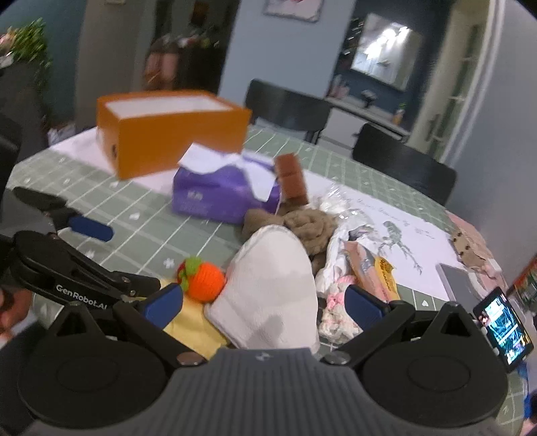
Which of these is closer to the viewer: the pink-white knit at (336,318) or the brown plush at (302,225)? the pink-white knit
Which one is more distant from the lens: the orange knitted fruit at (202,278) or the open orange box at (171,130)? That would be the open orange box.
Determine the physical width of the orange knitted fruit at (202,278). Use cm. About 5.3 cm across.
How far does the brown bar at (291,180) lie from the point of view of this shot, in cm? 35.5 cm, roughly.
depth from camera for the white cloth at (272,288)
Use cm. Its depth is about 24.1 cm.
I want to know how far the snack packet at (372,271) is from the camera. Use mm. 272 mm.
